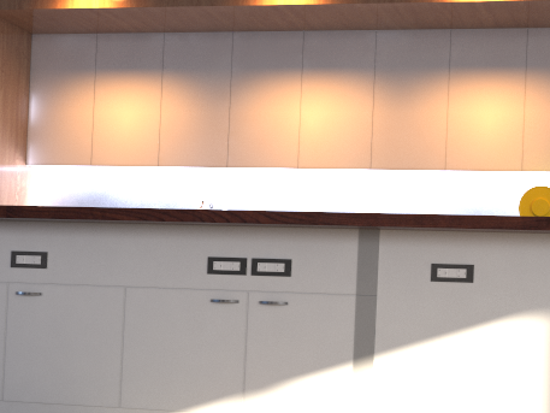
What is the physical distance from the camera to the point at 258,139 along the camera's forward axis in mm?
7134

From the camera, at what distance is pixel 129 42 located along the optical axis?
7514mm

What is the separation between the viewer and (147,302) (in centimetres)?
433

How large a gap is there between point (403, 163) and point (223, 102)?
4.24 feet

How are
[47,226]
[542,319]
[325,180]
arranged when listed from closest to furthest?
[542,319] → [47,226] → [325,180]

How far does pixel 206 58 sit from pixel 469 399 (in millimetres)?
4010

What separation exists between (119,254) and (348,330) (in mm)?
994

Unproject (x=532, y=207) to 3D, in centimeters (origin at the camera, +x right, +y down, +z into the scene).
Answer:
(153, 0, 625)

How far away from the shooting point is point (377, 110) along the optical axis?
6891 mm

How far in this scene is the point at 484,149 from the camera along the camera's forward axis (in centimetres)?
663

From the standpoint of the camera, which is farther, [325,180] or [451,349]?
[325,180]

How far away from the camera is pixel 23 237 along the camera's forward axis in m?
4.55

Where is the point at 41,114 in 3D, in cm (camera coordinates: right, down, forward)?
(-157, -61, 767)

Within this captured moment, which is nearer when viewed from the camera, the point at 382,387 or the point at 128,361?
the point at 382,387

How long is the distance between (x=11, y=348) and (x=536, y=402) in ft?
7.03

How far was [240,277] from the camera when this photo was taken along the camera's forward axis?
4219 mm

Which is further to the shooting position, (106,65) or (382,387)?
(106,65)

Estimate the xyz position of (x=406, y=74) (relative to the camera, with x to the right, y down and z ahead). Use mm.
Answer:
(836, -844, 6855)

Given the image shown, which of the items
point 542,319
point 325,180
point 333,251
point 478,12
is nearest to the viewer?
point 542,319

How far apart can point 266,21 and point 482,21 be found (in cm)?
137

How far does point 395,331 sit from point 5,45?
4.38 metres

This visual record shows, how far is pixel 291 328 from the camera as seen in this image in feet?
13.5

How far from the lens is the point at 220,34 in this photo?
7304mm
